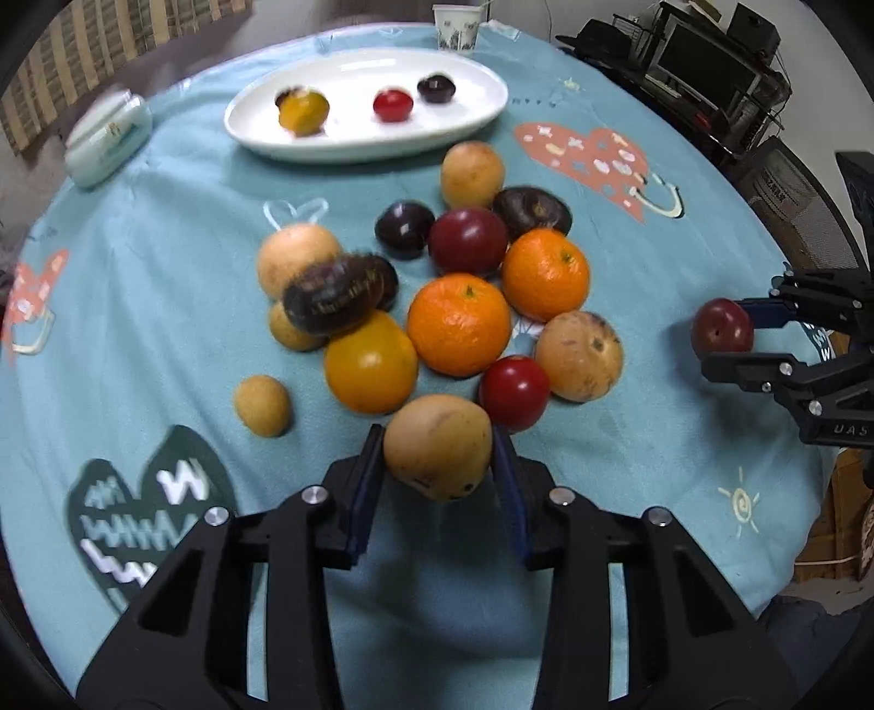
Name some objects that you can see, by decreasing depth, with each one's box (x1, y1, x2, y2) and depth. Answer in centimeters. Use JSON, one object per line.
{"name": "white oval plate", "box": [224, 48, 509, 163], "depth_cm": 27.1}
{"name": "dark purple grape", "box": [417, 74, 456, 104], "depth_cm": 23.4}
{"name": "red cherry tomato", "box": [373, 88, 414, 122], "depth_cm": 21.1}
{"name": "yellow tomato", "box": [277, 88, 330, 136], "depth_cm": 19.3}
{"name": "dark purple grape", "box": [375, 200, 435, 259], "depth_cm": 16.4}
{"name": "red cherry tomato", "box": [479, 356, 551, 433], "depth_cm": 12.7}
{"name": "yellow tomato", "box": [324, 310, 418, 415], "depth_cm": 12.1}

